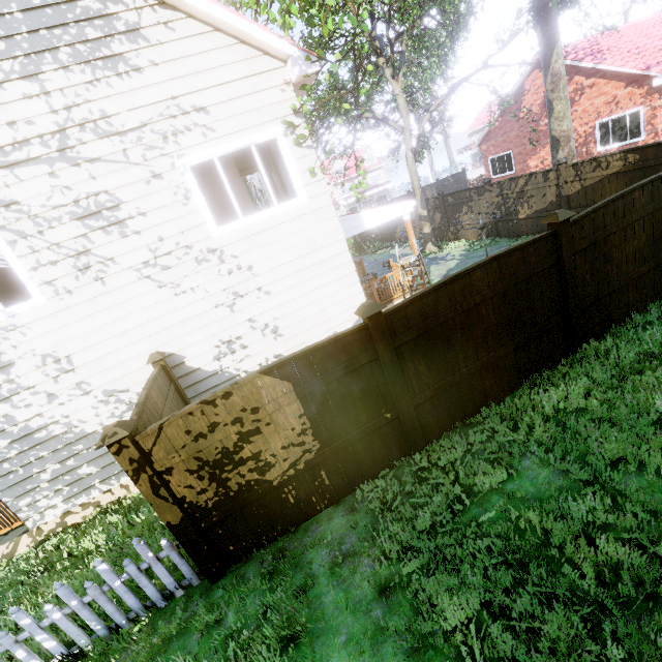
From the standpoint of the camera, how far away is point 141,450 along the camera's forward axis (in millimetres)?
3764

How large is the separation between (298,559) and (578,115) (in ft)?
76.1

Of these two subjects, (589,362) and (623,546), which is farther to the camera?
(589,362)

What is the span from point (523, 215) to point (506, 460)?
38.0 feet

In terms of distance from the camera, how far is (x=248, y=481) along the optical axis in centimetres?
430

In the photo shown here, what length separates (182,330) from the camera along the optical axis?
6.49 meters

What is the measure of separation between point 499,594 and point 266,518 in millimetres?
2835

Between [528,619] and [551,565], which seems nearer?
[528,619]

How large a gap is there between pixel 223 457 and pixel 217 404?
717 millimetres

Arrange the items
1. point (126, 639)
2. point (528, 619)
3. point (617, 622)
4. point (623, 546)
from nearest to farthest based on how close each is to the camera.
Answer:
1. point (617, 622)
2. point (528, 619)
3. point (623, 546)
4. point (126, 639)

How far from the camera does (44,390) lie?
234 inches

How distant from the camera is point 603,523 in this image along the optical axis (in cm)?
343

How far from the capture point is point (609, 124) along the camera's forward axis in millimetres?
16125

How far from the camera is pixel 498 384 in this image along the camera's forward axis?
5.43 meters

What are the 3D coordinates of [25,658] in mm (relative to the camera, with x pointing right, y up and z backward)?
(-3614, -3871, -3914)

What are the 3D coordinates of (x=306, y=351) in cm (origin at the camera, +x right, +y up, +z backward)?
(-31, -25, -416)

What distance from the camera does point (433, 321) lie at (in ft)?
15.4

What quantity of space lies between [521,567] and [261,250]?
617 cm

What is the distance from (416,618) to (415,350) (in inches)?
116

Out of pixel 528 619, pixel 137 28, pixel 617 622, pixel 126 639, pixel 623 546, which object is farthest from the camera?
pixel 137 28

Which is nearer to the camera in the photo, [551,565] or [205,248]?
[551,565]

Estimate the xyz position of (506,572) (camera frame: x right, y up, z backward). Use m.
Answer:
(1.70, -2.35, -3.22)

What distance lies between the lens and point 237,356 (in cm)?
697
